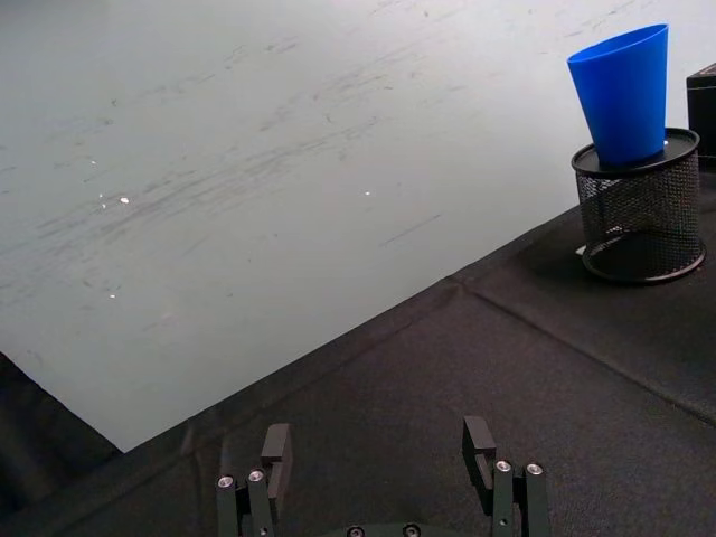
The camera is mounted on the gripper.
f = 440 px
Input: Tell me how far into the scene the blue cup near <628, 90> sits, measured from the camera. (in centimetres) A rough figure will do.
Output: 30
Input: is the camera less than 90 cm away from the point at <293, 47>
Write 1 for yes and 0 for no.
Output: 1
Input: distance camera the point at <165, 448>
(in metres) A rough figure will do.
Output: 0.40
